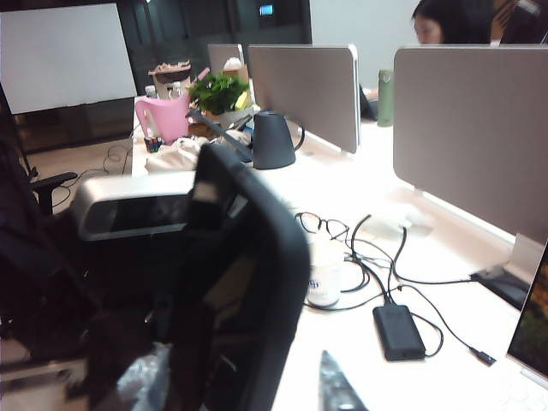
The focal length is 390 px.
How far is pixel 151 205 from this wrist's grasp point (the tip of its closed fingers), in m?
0.13

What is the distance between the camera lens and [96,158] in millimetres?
4474

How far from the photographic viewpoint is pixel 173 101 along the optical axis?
5.379 ft

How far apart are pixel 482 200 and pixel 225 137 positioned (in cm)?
80.7

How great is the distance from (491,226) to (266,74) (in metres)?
1.43

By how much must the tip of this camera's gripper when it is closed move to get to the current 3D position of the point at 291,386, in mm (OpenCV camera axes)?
(25, 195, 403)

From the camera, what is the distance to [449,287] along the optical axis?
641 millimetres

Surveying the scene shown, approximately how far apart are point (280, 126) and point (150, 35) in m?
3.69

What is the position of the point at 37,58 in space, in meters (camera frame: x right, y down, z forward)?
(-2.428, -1.463, 3.919)

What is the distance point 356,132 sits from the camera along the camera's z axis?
1211 mm

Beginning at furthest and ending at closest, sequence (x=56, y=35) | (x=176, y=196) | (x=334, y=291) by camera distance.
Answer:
(x=56, y=35)
(x=334, y=291)
(x=176, y=196)

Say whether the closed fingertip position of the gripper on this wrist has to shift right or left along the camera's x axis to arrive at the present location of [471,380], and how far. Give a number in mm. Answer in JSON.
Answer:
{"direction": "right", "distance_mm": 243}

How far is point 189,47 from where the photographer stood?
14.681 ft

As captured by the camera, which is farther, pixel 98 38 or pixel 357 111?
pixel 98 38

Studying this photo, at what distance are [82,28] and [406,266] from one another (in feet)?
14.38

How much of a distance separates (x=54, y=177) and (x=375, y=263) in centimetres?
177.6

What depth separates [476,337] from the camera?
53.7 centimetres

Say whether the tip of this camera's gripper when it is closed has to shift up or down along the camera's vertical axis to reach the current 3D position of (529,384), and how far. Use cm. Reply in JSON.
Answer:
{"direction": "down", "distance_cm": 17.3}

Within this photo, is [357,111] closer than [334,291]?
No

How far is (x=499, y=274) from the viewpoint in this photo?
65.7 centimetres

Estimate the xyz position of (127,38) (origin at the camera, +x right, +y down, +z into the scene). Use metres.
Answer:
(-1.634, -1.779, 4.212)

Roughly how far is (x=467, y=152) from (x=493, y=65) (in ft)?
0.57

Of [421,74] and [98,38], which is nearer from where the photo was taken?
[421,74]

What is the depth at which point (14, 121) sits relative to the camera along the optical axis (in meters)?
4.33

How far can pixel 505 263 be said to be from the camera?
684 mm

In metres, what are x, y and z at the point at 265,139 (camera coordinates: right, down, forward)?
(-0.046, -0.210, 1.271)

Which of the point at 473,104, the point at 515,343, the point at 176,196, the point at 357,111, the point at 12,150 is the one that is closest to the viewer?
the point at 176,196
